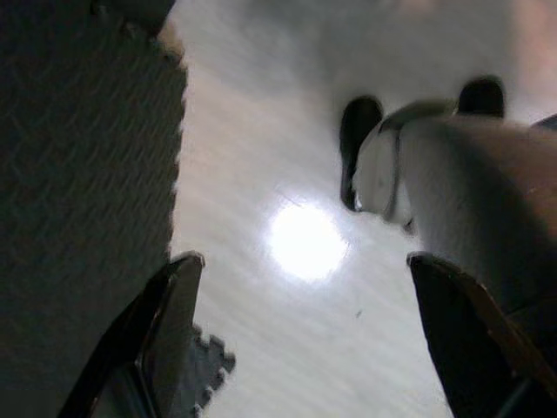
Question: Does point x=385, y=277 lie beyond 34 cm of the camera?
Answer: Yes.

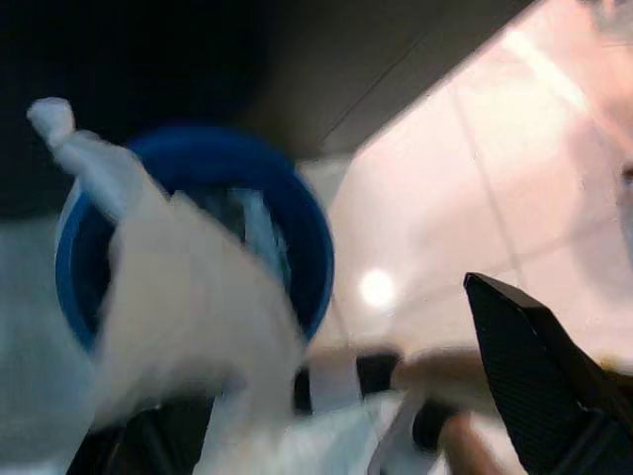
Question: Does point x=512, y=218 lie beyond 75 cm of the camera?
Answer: Yes.

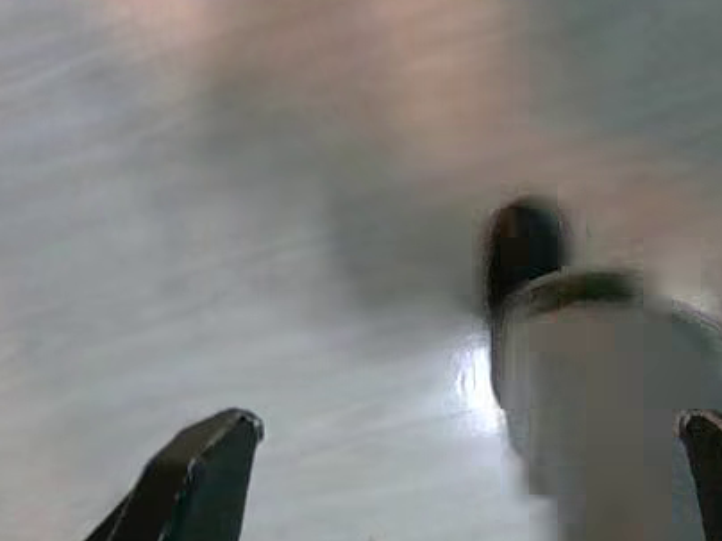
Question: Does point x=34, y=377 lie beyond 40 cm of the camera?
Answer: Yes.

